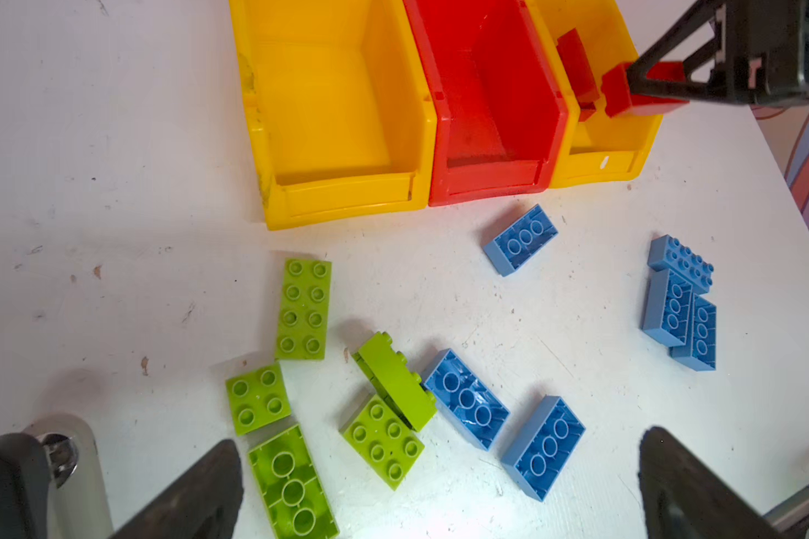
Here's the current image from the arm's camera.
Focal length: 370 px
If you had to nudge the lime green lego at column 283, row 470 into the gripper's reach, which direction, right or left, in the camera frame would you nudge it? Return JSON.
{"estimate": "right"}
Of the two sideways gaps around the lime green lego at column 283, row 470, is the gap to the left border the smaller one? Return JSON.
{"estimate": "yes"}
